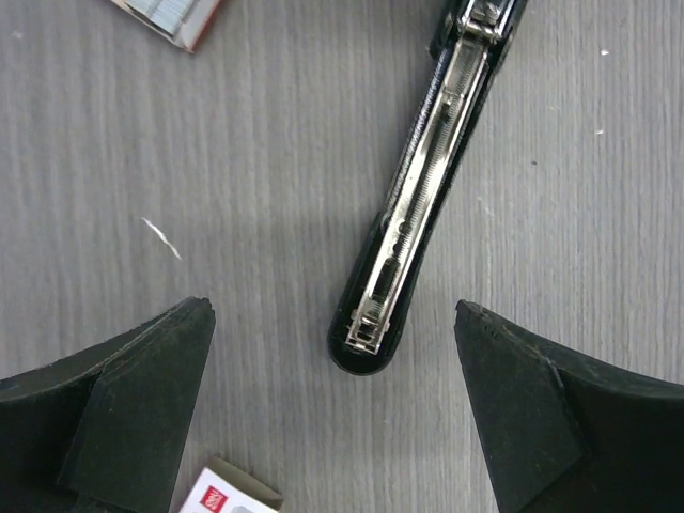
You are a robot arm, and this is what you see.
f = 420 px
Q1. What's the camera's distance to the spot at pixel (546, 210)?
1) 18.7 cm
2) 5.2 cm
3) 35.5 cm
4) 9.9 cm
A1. 1

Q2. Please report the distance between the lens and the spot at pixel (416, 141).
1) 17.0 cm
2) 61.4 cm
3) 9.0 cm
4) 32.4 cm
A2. 1

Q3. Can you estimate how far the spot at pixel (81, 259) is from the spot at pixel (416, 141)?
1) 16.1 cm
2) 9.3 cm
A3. 1

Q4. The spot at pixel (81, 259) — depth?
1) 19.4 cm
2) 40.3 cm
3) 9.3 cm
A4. 1

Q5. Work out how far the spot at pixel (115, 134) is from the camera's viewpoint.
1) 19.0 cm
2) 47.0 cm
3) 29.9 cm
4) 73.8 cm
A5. 1

